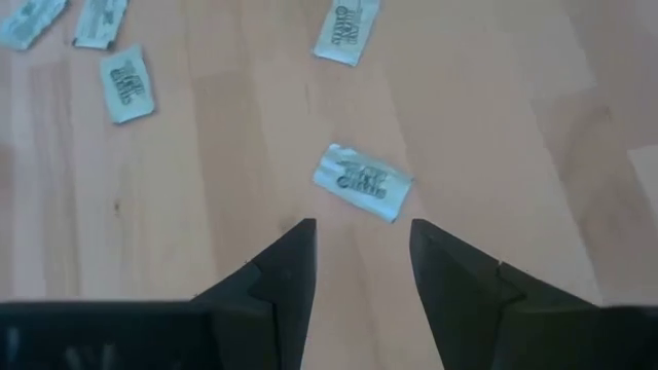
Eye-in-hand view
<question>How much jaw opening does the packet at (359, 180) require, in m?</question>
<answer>0.034</answer>
